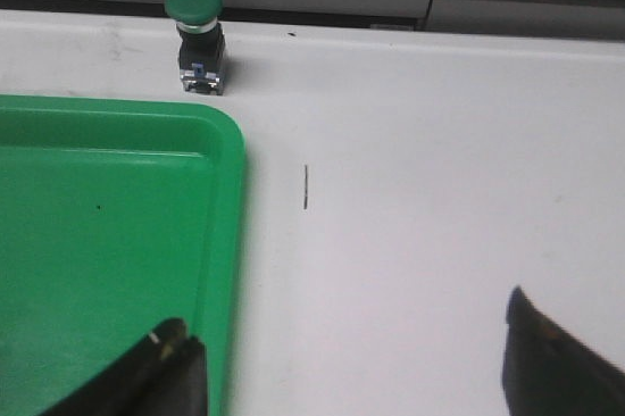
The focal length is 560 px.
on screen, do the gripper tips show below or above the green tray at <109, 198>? Below
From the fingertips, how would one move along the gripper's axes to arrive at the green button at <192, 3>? Left: 0.104 meters, up: 0.063 meters, forward: 0.302 meters
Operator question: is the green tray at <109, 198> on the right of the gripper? No
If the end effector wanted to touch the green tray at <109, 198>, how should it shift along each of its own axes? Left: 0.159 meters, down: 0.059 meters, forward: 0.253 meters
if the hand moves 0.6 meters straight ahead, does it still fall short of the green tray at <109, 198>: No
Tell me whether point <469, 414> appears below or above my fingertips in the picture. Below
